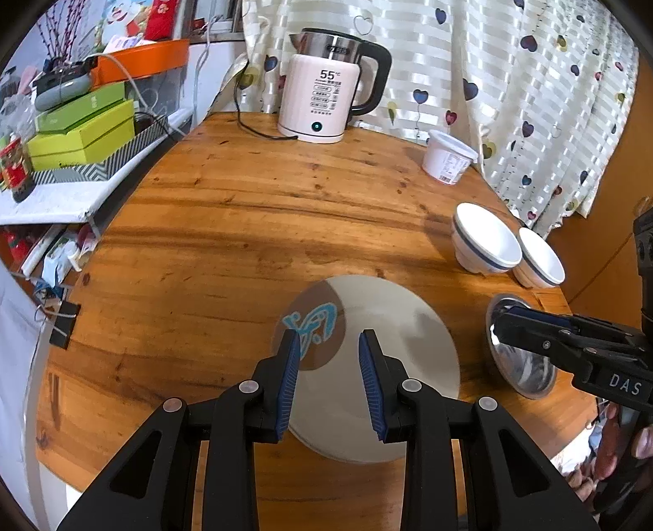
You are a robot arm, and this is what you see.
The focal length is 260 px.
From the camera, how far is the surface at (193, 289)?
21 centimeters

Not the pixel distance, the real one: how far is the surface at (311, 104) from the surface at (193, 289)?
39 centimeters

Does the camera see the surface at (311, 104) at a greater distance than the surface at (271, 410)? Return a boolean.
True

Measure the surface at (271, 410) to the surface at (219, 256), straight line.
20 centimeters

